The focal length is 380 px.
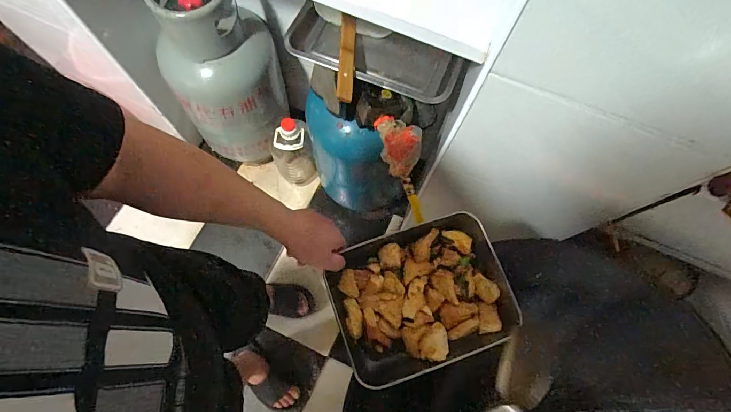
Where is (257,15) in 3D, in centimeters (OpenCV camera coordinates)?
(-29.2, -51.5, 104.1)

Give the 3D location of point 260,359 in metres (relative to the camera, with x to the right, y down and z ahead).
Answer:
(-0.315, 0.459, 1.151)

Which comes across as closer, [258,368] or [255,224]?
[255,224]

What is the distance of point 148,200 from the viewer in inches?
16.28

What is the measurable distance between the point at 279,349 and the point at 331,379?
18.7 cm

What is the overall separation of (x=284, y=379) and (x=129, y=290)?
3.351 feet

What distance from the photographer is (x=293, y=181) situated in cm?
138.9

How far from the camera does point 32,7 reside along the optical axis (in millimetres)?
774

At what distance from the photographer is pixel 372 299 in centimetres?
57.7

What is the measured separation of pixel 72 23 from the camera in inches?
32.16

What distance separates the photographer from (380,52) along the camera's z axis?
0.806 metres

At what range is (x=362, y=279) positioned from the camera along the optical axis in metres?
0.586

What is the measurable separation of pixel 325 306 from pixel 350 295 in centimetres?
69.3

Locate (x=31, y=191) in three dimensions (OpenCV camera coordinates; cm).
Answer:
(-28.7, -1.2, 33.0)

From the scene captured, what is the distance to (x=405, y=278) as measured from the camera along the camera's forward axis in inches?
23.11

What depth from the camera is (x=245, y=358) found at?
3.723ft

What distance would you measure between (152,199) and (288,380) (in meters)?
0.935

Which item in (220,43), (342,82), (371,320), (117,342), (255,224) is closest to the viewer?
(117,342)

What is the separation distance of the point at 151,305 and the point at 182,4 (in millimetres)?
828

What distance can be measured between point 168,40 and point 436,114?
0.658 m

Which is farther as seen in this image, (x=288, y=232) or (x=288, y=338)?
(x=288, y=338)

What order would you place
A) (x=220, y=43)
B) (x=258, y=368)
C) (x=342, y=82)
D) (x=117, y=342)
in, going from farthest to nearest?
(x=258, y=368) > (x=220, y=43) > (x=342, y=82) > (x=117, y=342)

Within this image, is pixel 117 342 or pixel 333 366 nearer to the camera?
pixel 117 342
